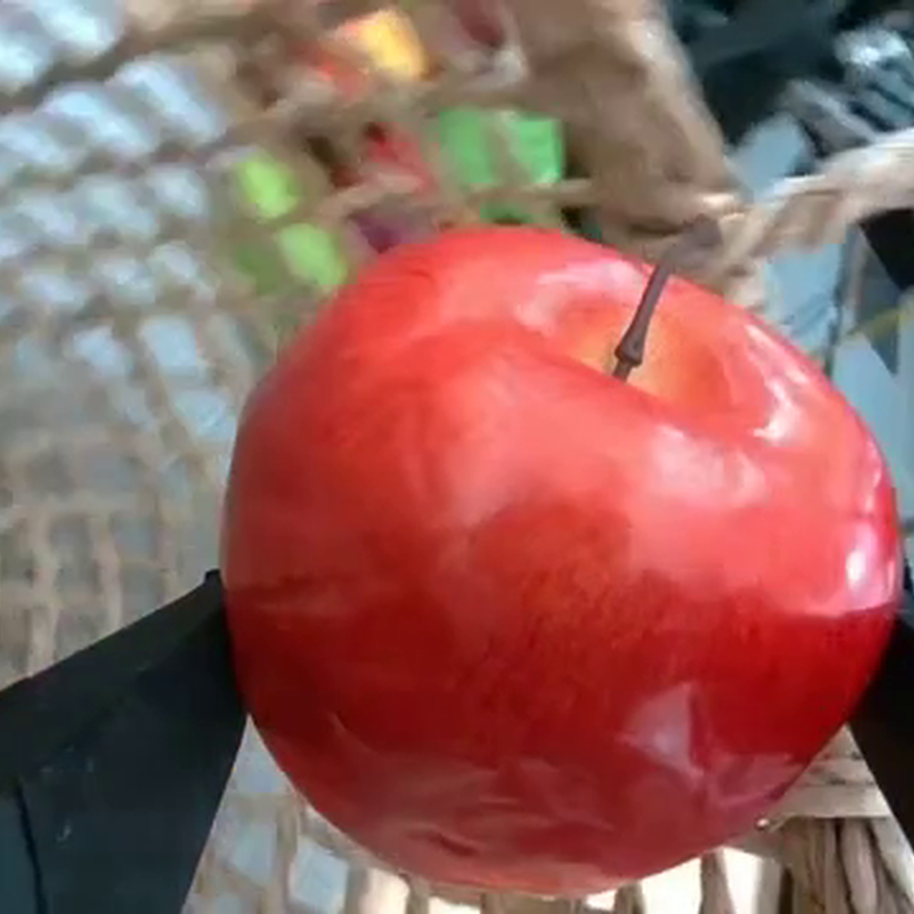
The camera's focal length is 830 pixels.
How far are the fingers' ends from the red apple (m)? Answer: 0.034 m
